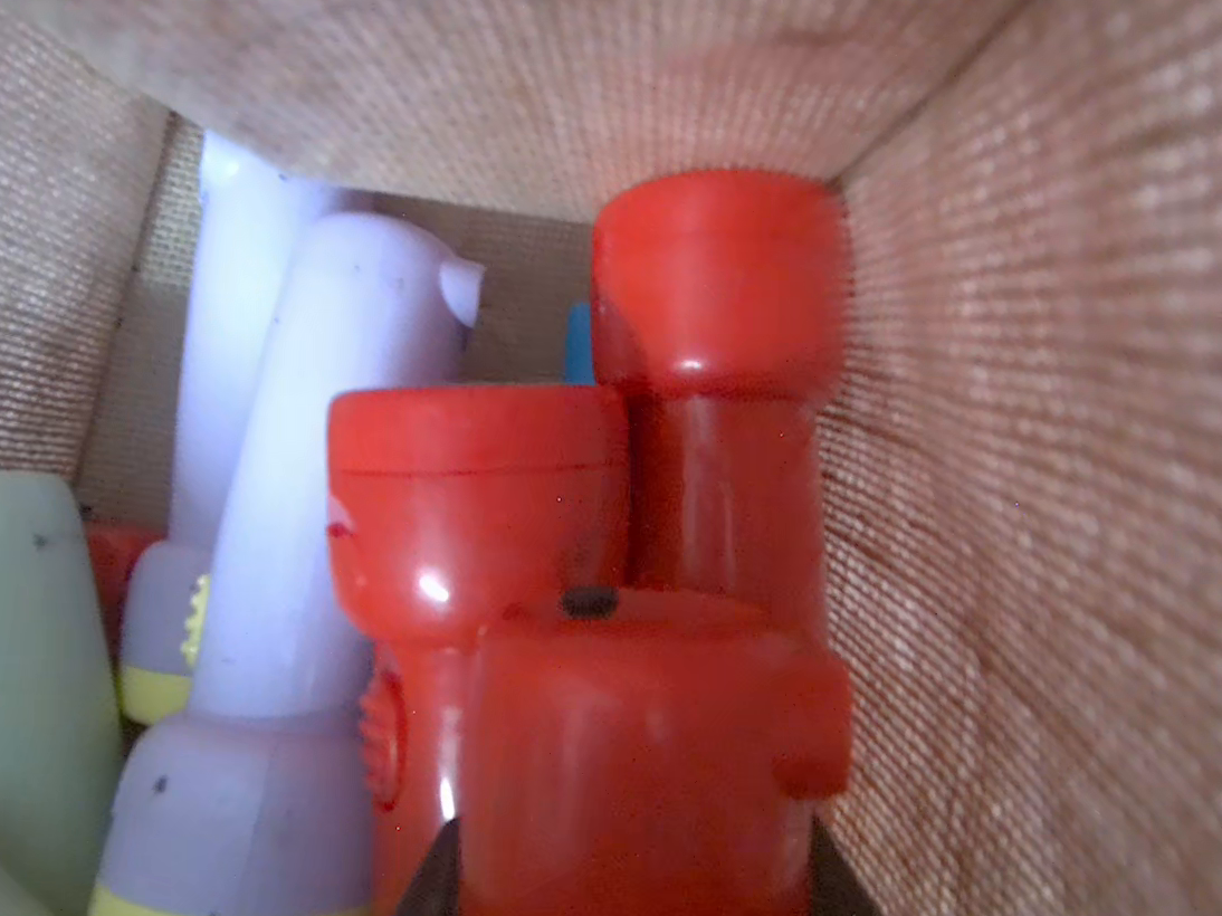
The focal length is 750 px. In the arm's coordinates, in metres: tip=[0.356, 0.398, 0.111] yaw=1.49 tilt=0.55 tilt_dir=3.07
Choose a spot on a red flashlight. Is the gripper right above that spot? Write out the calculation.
Red flashlight: at (638, 725)
Spot straight below the gripper: (638, 859)
Error right in the image ≈ 0.000 m
Error up in the image ≈ 0.025 m
Image right, in the arm's axes = (cos(yaw), sin(yaw)) = (cos(1.49), sin(1.49)) = (0.081, 0.997)
Image up, in the arm's axes = (-sin(yaw), cos(yaw)) = (-0.997, 0.081)
Move = error right × image right + error up × image up = 0.000 × (0.081, 0.997) + 0.025 × (-0.997, 0.081) = (-0.025, 0.002) m
New position = tip + move = (0.356, 0.398) + (-0.025, 0.002) = (0.331, 0.400) m
Length of the move = √((-0.025)² + 0.002²) = 0.025 m
Lined up (within 0.02 m)? 0.025 ≥ 0.02, so no
